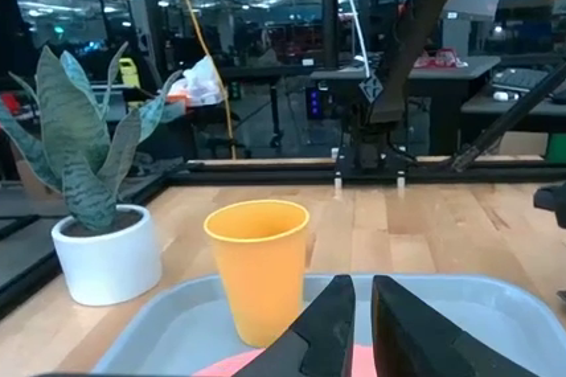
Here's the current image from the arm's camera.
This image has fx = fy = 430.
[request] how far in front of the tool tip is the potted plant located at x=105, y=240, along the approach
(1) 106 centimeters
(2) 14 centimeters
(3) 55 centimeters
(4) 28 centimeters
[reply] 4
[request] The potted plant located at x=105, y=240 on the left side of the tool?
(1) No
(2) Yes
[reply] 2
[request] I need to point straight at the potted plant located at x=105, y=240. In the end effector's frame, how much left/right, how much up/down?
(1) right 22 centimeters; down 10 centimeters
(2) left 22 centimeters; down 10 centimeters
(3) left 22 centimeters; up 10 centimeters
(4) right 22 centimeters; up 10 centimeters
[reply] 2
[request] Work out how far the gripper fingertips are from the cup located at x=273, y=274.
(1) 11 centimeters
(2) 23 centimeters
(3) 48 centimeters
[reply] 2
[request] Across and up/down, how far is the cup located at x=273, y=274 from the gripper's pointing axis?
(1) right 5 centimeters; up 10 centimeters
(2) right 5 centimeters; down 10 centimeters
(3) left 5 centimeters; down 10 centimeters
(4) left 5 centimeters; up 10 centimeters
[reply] 3
